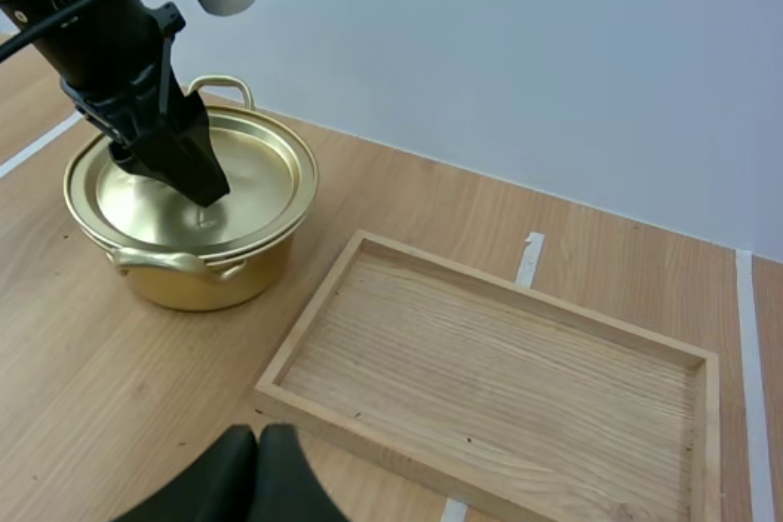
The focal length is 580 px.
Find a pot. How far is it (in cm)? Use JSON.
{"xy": [192, 258], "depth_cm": 32.2}
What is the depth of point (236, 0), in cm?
27.2
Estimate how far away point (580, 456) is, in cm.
33.9
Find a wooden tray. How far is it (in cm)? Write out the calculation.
Position in the image: (564, 418)
Endpoints: (308, 304), (720, 487)
Size in the image = sqrt((720 - 308)^2 + (487 - 304)^2) = 451 px
Real size: about 26.1 cm
Distance = focal length * real size / size in the image = 580 * 26.1 / 451 = 33.6 cm
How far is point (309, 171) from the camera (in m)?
0.404
